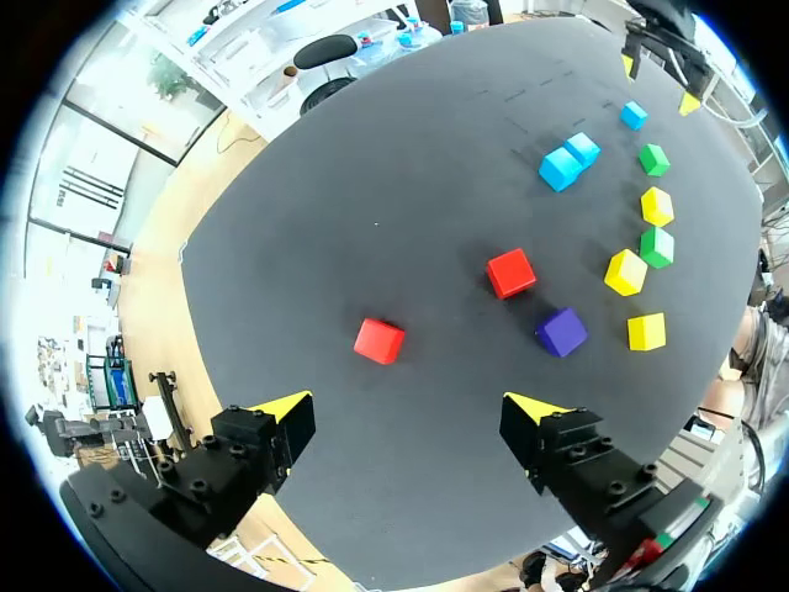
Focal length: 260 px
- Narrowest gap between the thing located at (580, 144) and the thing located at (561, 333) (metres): 0.15
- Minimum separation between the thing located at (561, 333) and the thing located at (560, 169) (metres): 0.12
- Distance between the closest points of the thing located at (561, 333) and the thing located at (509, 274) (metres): 0.03
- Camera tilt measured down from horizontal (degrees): 72
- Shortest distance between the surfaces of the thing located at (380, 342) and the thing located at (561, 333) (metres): 0.11
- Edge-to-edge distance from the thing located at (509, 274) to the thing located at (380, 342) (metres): 0.08
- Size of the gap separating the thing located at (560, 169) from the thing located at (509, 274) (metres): 0.09
